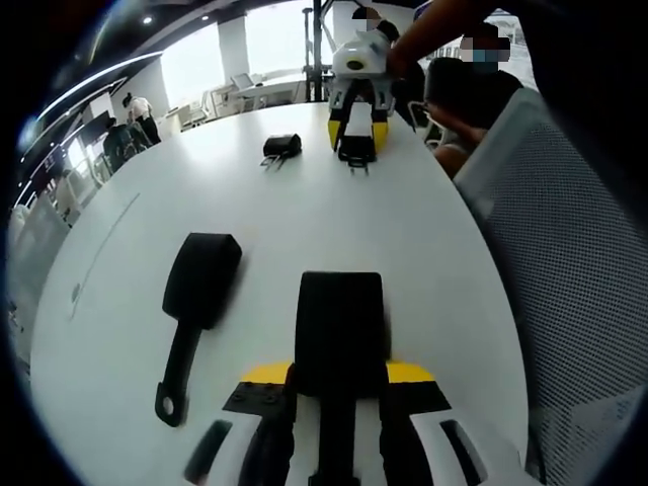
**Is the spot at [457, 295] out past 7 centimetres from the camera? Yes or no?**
Yes.

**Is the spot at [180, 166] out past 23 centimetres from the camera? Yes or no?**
Yes.

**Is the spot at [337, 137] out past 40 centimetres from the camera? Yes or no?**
No.

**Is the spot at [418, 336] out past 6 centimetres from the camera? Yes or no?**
Yes.

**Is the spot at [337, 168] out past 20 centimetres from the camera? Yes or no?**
Yes.

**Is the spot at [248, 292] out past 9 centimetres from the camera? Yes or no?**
Yes.

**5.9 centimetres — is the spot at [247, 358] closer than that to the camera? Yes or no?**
No.

